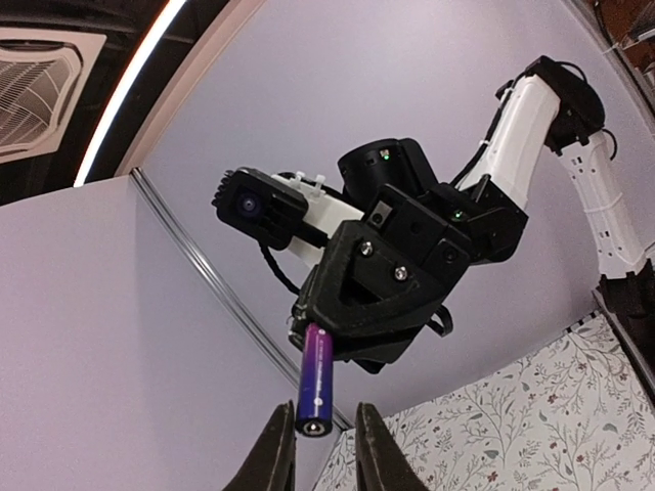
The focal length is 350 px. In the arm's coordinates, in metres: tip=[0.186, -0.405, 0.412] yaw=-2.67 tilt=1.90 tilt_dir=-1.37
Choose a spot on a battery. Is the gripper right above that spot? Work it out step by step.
Battery: at (312, 414)
Where the gripper would land: (325, 417)
Error right in the image ≈ 0.001 m
Error up in the image ≈ -0.009 m
Image right, in the arm's axes = (cos(yaw), sin(yaw)) = (cos(-2.67), sin(-2.67)) = (-0.891, -0.454)
Image up, in the arm's axes = (-sin(yaw), cos(yaw)) = (0.454, -0.891)
Move = error right · image right + error up · image up = 0.001 · (-0.891, -0.454) + (-0.009) · (0.454, -0.891) = (-0.005, 0.008) m
New position = tip + move = (0.186, -0.405) + (-0.005, 0.008) = (0.181, -0.397) m
Length of the move = √((-0.005)² + 0.008²) = 0.009 m
Lined up (within 0.02 m)? 0.009 < 0.02, so yes
